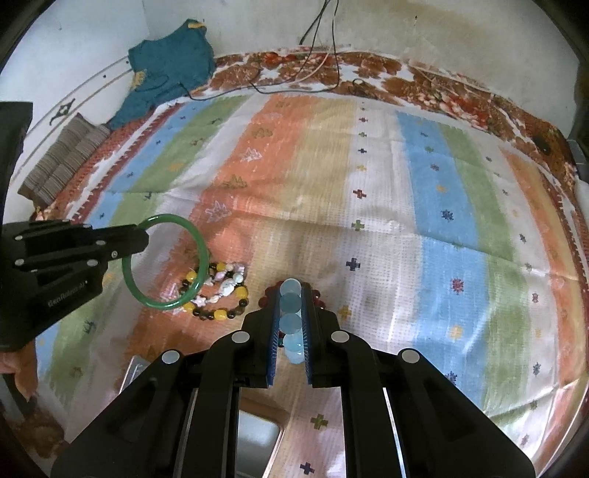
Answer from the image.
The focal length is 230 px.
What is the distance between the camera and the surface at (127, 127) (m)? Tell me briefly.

From the viewpoint of this photo, the surface at (127, 127) is 0.530 meters away.

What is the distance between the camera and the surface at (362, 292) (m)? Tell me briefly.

From the viewpoint of this photo, the surface at (362, 292) is 0.232 meters away.

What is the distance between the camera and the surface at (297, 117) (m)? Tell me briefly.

From the viewpoint of this photo, the surface at (297, 117) is 0.433 meters away.

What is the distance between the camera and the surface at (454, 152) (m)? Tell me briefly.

From the viewpoint of this photo, the surface at (454, 152) is 0.368 meters away.

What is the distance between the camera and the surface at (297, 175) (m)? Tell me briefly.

From the viewpoint of this photo, the surface at (297, 175) is 0.334 meters away.

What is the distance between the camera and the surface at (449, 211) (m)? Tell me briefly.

From the viewpoint of this photo, the surface at (449, 211) is 0.284 meters away.

